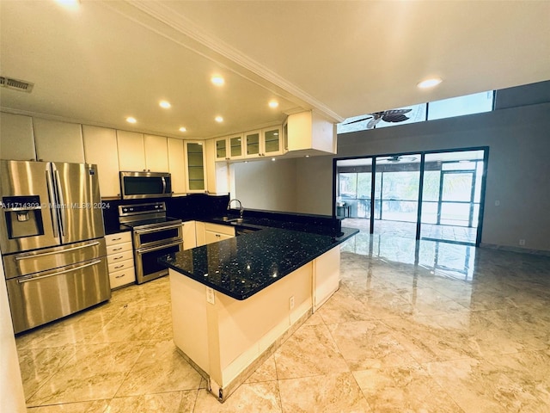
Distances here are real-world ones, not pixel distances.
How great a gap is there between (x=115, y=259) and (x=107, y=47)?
2.61m

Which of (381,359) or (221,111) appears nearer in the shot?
(381,359)

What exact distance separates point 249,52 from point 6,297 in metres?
1.94

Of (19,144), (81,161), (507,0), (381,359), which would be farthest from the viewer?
(81,161)

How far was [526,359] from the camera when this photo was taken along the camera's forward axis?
1802mm

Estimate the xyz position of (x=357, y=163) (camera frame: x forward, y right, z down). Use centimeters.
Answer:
(665, 256, -131)

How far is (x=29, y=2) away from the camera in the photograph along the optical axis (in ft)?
3.47

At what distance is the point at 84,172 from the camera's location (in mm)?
2506

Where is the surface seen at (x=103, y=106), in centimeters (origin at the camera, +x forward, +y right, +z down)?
(243, -193, -113)

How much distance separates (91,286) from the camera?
258 cm

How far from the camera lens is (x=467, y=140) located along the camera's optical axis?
4.76m

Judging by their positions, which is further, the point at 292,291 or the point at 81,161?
the point at 81,161

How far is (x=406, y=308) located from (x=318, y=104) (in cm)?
260

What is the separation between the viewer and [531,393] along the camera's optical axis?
1.51 meters

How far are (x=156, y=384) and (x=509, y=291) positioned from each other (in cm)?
424

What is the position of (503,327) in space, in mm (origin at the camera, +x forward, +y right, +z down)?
(2186, 2318, 1227)

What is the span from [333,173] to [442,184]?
2.75 metres

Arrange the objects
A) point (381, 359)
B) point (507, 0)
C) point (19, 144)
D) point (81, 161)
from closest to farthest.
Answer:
point (507, 0) → point (381, 359) → point (19, 144) → point (81, 161)

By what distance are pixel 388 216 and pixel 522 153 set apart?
334 centimetres

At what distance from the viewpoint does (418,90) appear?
2.23m

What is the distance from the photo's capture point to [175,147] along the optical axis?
3.97m

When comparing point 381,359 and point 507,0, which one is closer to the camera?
point 507,0

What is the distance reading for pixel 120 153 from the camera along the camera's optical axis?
10.8 feet
